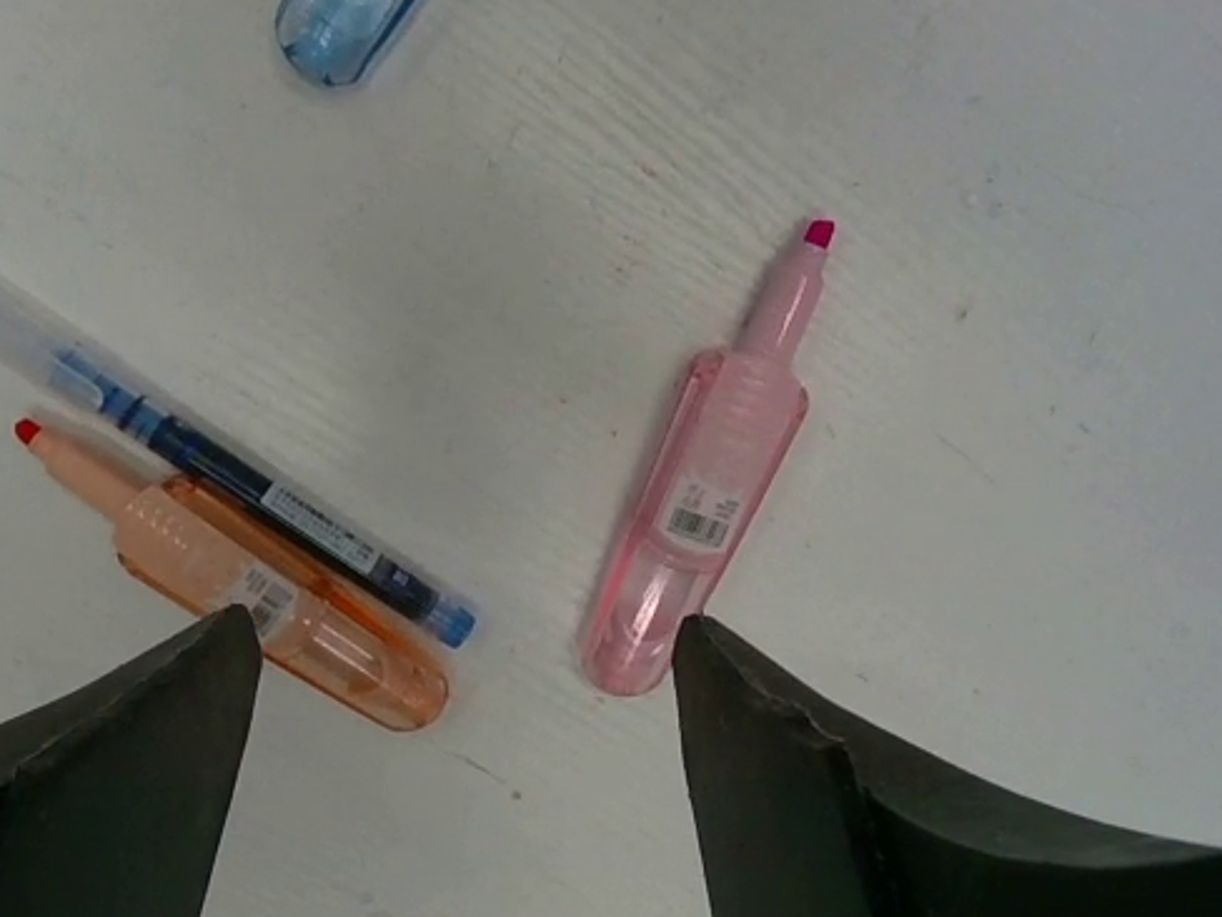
What is the true length of the pink marker at pixel (x=704, y=502), not its size in pixels? Tell me briefly. Answer: It's 11.7cm long.
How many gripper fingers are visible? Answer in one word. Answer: Two
How wide is the pink marker at pixel (x=704, y=502), for grasping purposes? Tell me briefly. Answer: Looks like 2.6cm.
Estimate the camera's range to the orange marker at pixel (x=266, y=592). Tell me briefly. Answer: Looks like 22.9cm.
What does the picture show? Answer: Dark gripper fingers reach over a pale surface holding an uncapped orange highlighter, an uncapped pink highlighter, a blue pen and part of a clear blue object.
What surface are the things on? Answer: A scuffed whitish surface
What's the range from the camera to the dark blue pen at pixel (x=206, y=449)? Tell me briefly. Answer: About 22.5cm from the camera.
